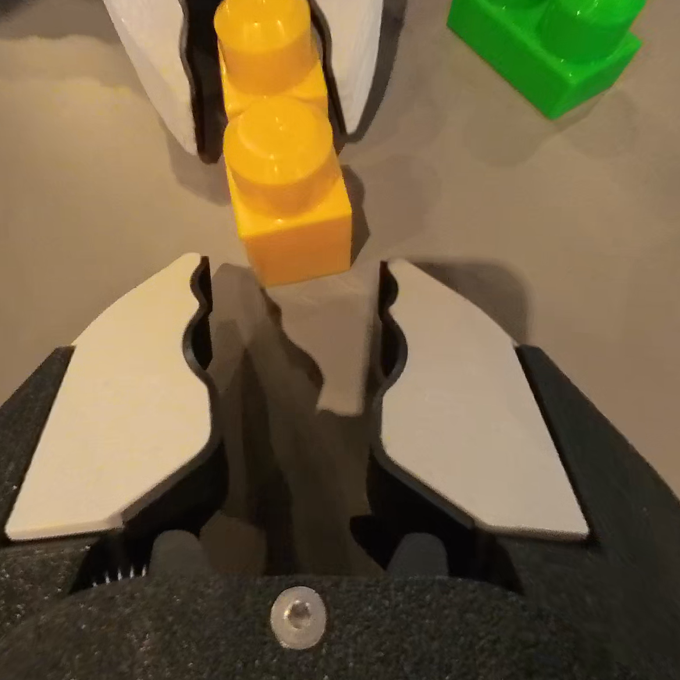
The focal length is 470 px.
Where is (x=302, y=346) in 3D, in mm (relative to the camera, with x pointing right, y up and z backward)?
(-14, -1, -152)

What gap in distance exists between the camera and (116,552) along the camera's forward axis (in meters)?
0.06

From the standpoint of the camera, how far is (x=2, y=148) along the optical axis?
171 millimetres

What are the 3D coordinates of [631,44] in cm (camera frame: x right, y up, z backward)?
(9.9, 10.4, -16.3)

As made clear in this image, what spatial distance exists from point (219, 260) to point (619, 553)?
0.14 metres

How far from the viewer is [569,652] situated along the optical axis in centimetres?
5.2

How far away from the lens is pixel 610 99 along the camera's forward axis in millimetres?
180

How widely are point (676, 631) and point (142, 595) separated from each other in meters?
0.06

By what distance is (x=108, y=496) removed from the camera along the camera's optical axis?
0.06 meters

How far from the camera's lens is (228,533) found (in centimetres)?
13.8

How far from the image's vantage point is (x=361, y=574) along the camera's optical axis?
0.14 meters

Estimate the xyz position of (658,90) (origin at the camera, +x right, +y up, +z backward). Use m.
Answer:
(0.118, 0.097, -0.181)

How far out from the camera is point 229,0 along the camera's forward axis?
117mm

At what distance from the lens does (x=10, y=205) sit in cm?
16.4
